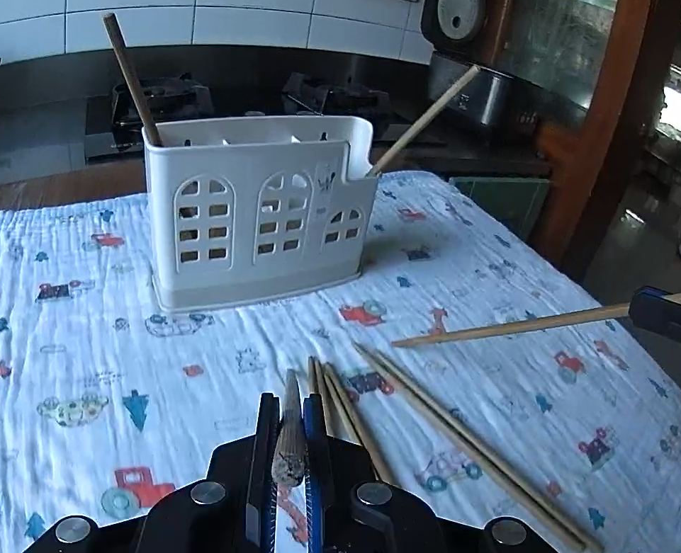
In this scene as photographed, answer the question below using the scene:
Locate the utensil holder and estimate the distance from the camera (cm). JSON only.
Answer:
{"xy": [264, 209], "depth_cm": 32.3}

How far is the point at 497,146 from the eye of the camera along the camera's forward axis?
3.477 feet

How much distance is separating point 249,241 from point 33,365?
19.5 centimetres

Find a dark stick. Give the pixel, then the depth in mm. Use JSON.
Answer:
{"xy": [130, 78], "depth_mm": 224}

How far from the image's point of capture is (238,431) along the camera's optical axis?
0.856 feet

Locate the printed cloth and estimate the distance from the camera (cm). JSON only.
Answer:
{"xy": [3, 336], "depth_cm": 27.3}

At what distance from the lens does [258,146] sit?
286 mm

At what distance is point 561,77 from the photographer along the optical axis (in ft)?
3.574

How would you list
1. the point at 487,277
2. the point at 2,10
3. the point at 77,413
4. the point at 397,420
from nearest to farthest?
the point at 77,413, the point at 397,420, the point at 487,277, the point at 2,10

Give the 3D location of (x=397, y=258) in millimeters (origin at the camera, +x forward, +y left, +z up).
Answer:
(469, -62, 19)

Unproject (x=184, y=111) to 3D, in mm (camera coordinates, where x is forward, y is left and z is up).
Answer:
(778, 298, 329)

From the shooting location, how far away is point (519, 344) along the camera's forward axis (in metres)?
0.388

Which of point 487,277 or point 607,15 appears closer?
point 487,277

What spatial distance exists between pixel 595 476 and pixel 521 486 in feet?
0.257

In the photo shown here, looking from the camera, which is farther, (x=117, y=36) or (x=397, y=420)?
(x=397, y=420)

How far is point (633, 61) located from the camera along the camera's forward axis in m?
0.817

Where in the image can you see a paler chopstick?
(513, 326)

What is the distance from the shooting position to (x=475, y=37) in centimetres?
116.4

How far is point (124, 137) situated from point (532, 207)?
0.995 metres

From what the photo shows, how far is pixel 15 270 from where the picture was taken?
0.338 metres

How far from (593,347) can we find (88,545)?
0.479 m
